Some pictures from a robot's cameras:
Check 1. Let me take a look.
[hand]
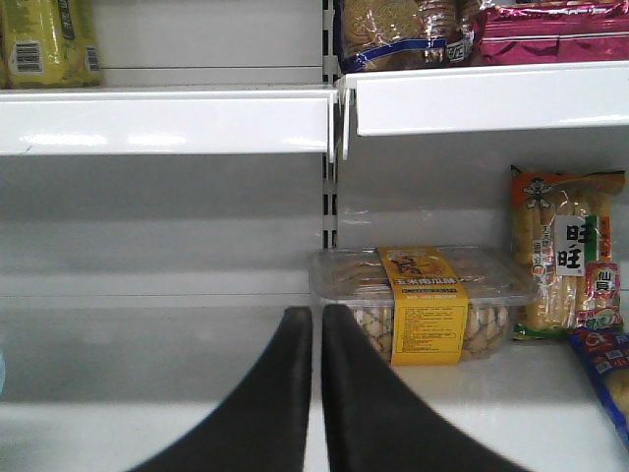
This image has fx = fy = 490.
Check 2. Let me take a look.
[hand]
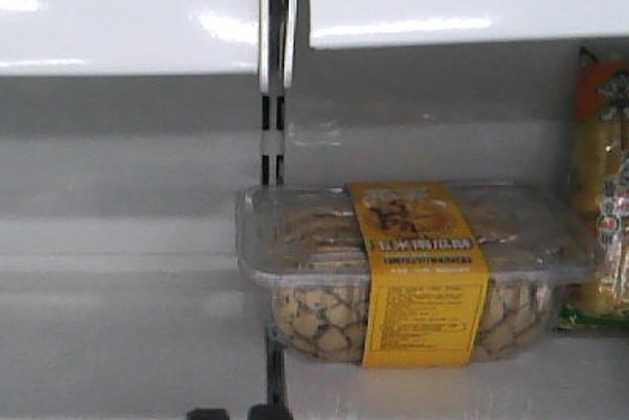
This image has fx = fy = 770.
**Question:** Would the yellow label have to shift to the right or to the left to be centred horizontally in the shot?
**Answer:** left

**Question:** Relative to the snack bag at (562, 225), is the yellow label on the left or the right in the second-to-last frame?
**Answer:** left

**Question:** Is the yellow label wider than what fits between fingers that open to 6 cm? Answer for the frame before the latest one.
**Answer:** Yes

